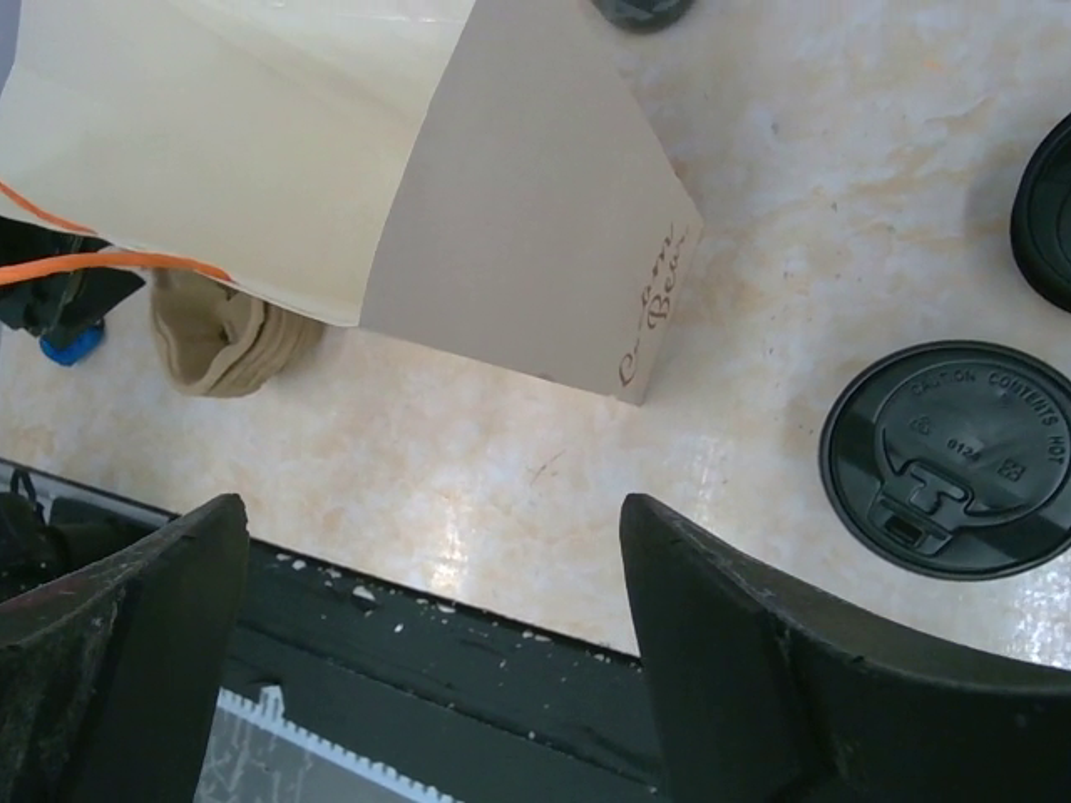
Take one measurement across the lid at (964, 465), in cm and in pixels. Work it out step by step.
True size ≈ 8.6 cm
Opposite edges: (964, 342), (964, 577)
Size in pixels = 577 - 342 = 235 px
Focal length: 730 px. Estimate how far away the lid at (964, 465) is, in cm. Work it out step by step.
Distance from the camera = focal length * true size / size in pixels = 730 * 8.6 / 235 = 26.7 cm
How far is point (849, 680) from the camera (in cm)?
6.6
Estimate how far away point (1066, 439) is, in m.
0.245
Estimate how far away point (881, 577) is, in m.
0.356
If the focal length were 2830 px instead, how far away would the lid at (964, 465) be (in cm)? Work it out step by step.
Distance from the camera = focal length * true size / size in pixels = 2830 * 8.6 / 235 = 103.6 cm
